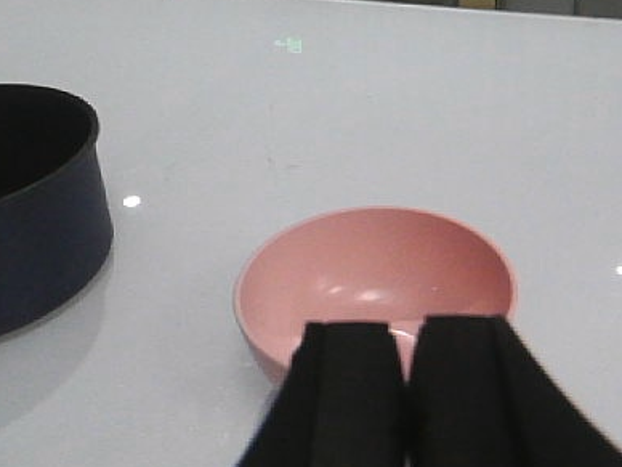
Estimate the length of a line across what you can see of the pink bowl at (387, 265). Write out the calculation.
Actual size ≈ 13.5 cm
Edge pixels: (234, 300), (512, 280)
Size in pixels = √((512 − 234)² + (300 − 280)²) = 279 px
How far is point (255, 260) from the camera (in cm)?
39.4
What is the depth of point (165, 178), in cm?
58.3
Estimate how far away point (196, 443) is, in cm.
37.1
